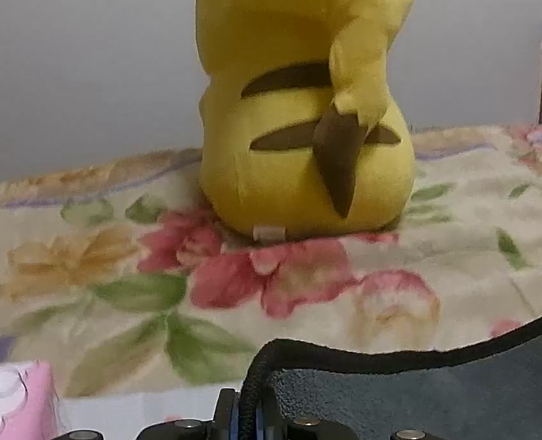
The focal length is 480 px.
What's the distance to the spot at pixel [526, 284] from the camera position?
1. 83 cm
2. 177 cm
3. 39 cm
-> 3. 39 cm
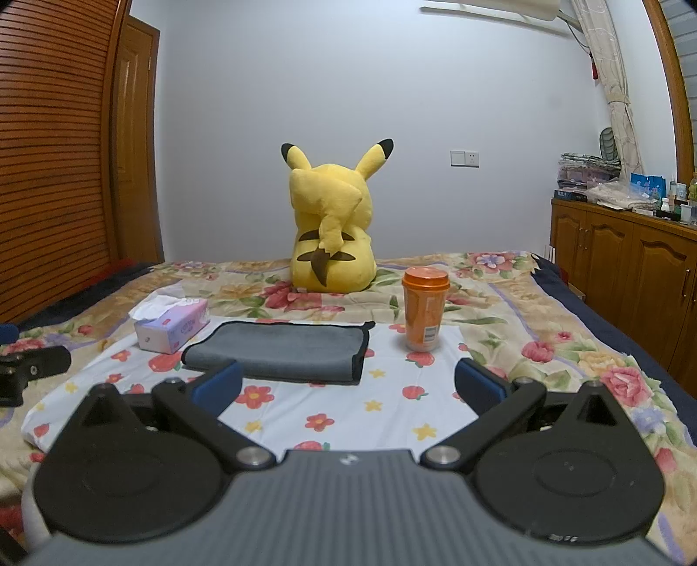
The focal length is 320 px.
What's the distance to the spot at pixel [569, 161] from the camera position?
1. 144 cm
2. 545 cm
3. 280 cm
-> 1. 144 cm
